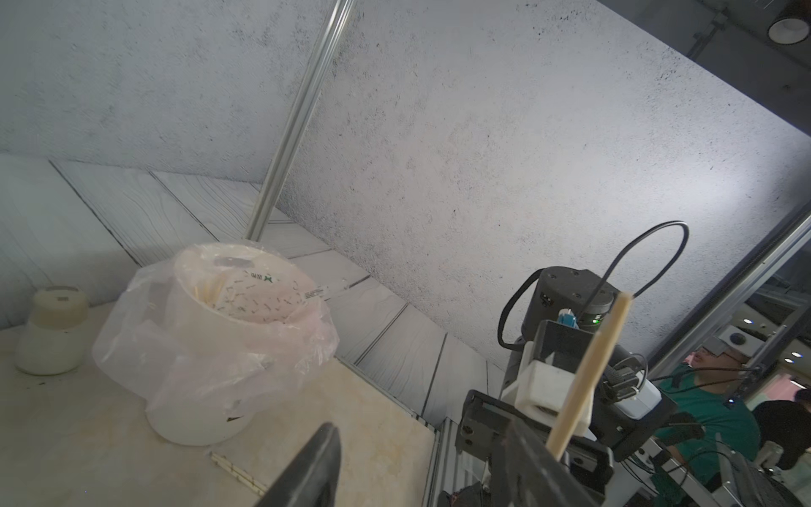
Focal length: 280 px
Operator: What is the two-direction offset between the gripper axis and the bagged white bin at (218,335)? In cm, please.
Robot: The alignment correction needed for the bagged white bin at (218,335) in the gripper frame is 23.3 cm left and 12.8 cm down.
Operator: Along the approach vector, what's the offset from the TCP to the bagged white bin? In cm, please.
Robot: The along-axis distance from the fingertips to the bagged white bin works out to 20.3 cm.
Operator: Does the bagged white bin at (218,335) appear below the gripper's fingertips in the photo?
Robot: No.
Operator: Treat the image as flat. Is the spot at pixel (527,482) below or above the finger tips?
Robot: The spot at pixel (527,482) appears below the finger tips in the image.
